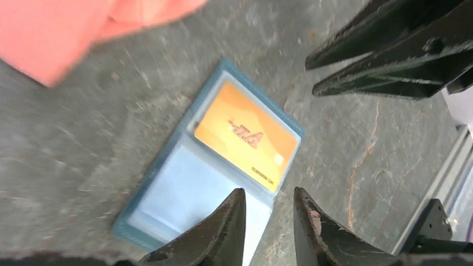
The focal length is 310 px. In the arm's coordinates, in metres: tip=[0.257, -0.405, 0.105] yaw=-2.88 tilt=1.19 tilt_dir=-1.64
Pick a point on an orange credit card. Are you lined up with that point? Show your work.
Orange credit card: pixel (239, 130)
Where the gripper would land if lowered straight down: (191, 202)
Error right in the picture ≈ 0.040 m
Error up in the picture ≈ 0.059 m
Picture right, in the arm's axes = (cos(yaw), sin(yaw)) = (cos(-2.88), sin(-2.88)) = (-0.966, -0.259)
Picture up, in the arm's axes = (-sin(yaw), cos(yaw)) = (0.259, -0.966)
Move = error right * picture right + error up * picture up = 0.040 * (-0.966, -0.259) + 0.059 * (0.259, -0.966) = (-0.023, -0.067) m
Goal = tip + move = (0.257, -0.405) + (-0.023, -0.067) = (0.234, -0.472) m
Distance to move = sqrt((-0.023)^2 + (-0.067)^2) = 0.071 m
Lined up (within 0.02 m)? 0.071 >= 0.02, so no
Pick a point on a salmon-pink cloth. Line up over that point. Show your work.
Salmon-pink cloth: pixel (37, 21)
Where the gripper would land if lowered straight down: (191, 202)
Error right in the picture ≈ -0.097 m
Error up in the picture ≈ 0.102 m
Picture right, in the arm's axes = (cos(yaw), sin(yaw)) = (cos(-2.88), sin(-2.88)) = (-0.966, -0.259)
Picture up, in the arm's axes = (-sin(yaw), cos(yaw)) = (0.259, -0.966)
Move = error right * picture right + error up * picture up = -0.097 * (-0.966, -0.259) + 0.102 * (0.259, -0.966) = (0.120, -0.073) m
Goal = tip + move = (0.257, -0.405) + (0.120, -0.073) = (0.377, -0.478) m
Distance to move = sqrt(0.120^2 + (-0.073)^2) = 0.140 m
Lined up already (within 0.02 m)? 0.140 >= 0.02, so no
